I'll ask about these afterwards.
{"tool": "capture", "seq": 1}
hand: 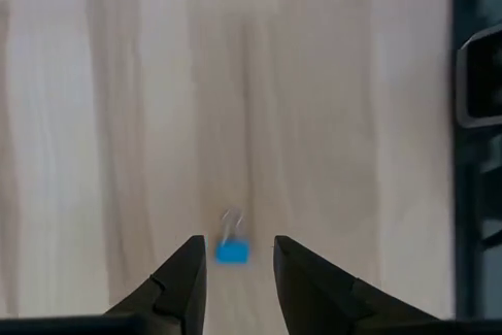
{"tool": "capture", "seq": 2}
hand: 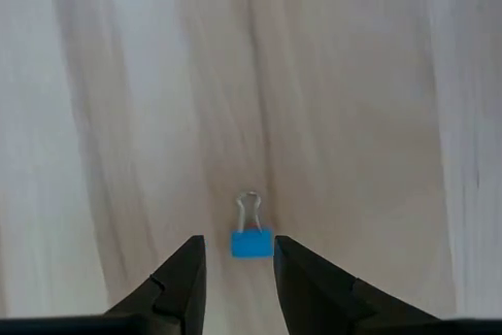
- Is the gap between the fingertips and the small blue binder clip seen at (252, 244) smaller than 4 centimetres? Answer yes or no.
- Yes.
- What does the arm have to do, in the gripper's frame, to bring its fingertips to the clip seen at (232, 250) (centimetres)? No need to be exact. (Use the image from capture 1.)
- 0 centimetres left, 3 centimetres down, 4 centimetres forward.
